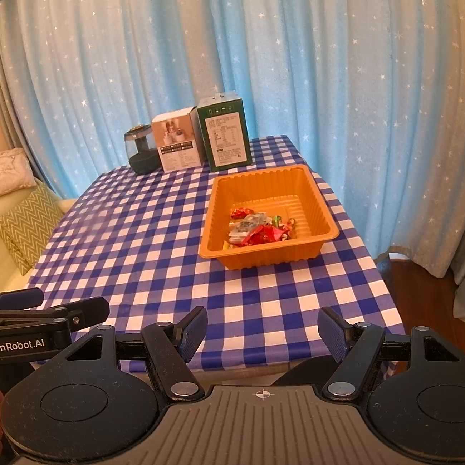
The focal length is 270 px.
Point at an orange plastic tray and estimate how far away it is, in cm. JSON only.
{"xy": [298, 199], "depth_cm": 60.5}
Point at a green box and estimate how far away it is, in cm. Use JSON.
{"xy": [220, 113], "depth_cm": 66.8}
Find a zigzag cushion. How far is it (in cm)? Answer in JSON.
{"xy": [33, 220], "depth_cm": 108.2}
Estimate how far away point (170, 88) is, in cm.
95.2
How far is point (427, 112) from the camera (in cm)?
83.1
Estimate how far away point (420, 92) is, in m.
0.783
